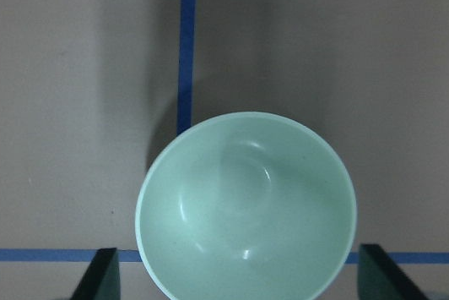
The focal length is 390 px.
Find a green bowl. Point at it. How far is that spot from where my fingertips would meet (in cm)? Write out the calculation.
Where the fingertips would meet: pixel (236, 254), depth ≈ 16.0 cm
Green bowl: pixel (246, 210), depth ≈ 28.6 cm
Ahead = object depth - fingertip depth = 28.6 - 16.0 = 12.6 cm
Right of the fingertips ≈ 1.7 cm
Down from the fingertips ≈ 1.3 cm
Distance = √(ahead² + right² + down²) = √(12.6² + 1.7² + 1.3²) = 12.8 cm
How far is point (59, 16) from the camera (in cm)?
26.1
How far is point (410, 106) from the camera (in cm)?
29.0
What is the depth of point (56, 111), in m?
0.27
